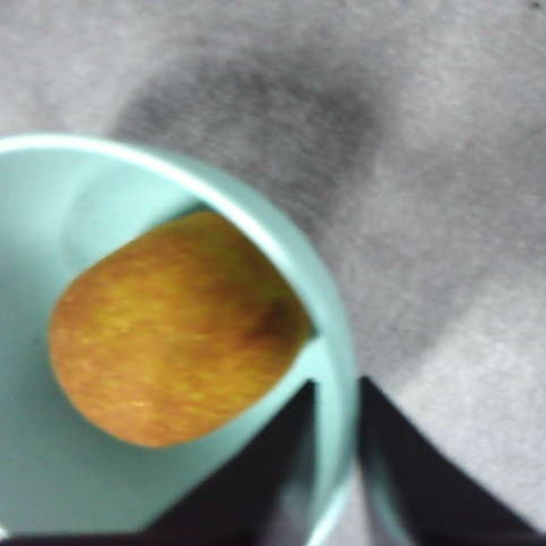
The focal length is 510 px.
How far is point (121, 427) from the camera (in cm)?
12.7
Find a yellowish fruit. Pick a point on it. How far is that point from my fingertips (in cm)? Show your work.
Where the fingertips would meet: pixel (339, 394), depth ≈ 12.3 cm
Yellowish fruit: pixel (173, 330), depth ≈ 11.7 cm
Ahead = object depth - fingertip depth = 11.7 - 12.3 = -0.6 cm
Right of the fingertips ≈ -3.8 cm
Down from the fingertips ≈ -1.6 cm
Total distance = √(ahead² + right² + down²) = √((-0.6)² + (-3.8)² + (-1.6)²) = 4.2 cm
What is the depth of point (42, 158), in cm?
11.5
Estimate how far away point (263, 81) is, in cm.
14.1
